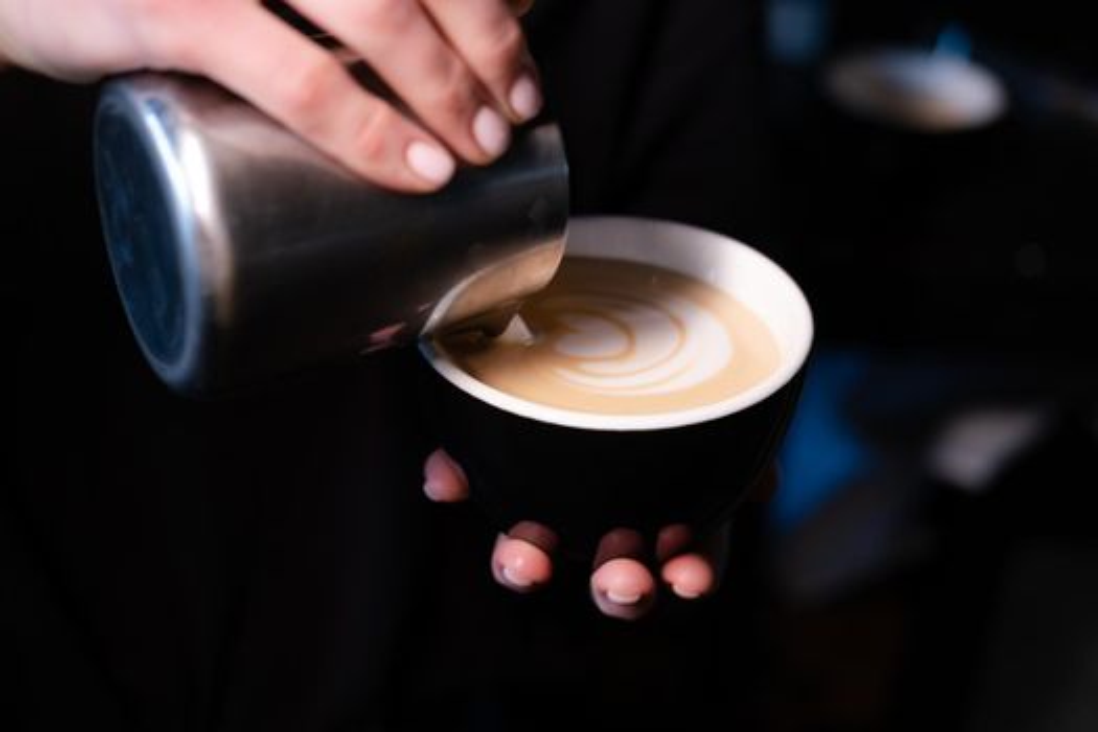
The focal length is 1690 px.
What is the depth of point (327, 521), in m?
0.61
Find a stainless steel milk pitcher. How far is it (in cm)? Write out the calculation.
Location: (300, 237)
Edge pixels: (103, 220), (559, 258)
Size in the image = sqrt((559 - 103)**2 + (258 - 220)**2) = 458 px
Physical size ~ 11.1 cm
Distance from the camera = focal length * physical size / size in the image = 1690 * 11.1 / 458 = 41.0 cm
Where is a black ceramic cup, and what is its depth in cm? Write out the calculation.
Location: (630, 448)
Edge pixels: (479, 502), (806, 306)
Size in the image = sqrt((806 - 479)**2 + (502 - 306)**2) = 381 px
Physical size ~ 10.4 cm
Distance from the camera = focal length * physical size / size in the image = 1690 * 10.4 / 381 = 46.1 cm
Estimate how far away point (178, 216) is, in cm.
39.1
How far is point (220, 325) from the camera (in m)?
0.40
